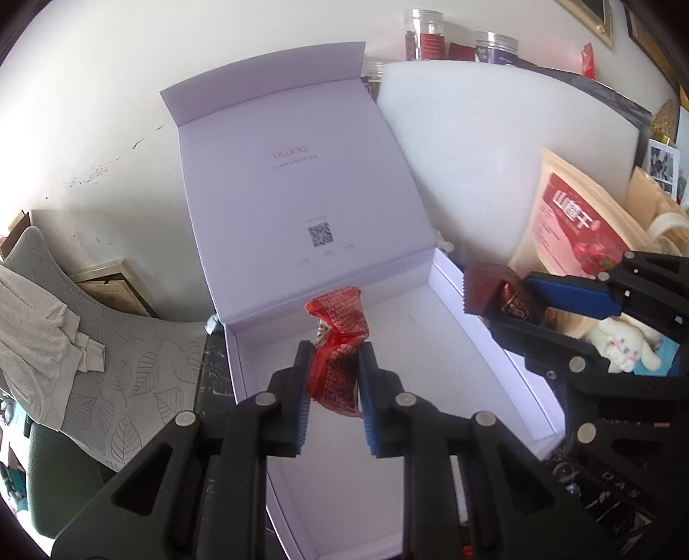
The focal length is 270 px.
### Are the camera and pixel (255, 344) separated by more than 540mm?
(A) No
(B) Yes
(A)

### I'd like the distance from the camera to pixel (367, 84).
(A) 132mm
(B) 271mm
(B)

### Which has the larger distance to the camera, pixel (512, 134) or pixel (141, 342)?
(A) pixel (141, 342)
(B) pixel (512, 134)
(A)

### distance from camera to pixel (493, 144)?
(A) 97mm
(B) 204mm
(B)

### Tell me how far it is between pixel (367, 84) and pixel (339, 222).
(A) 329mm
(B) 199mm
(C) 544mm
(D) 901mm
(B)

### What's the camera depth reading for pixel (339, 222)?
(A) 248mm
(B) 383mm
(A)

